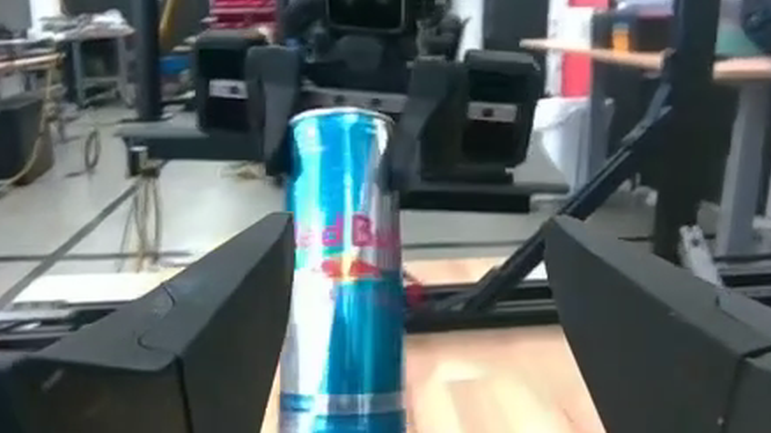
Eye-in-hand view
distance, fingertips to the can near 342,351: 12.2 cm
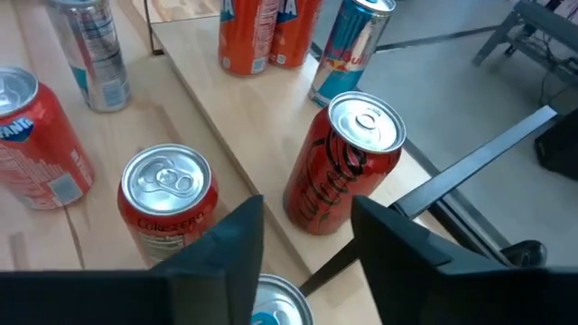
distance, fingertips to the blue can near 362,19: 24.2 cm
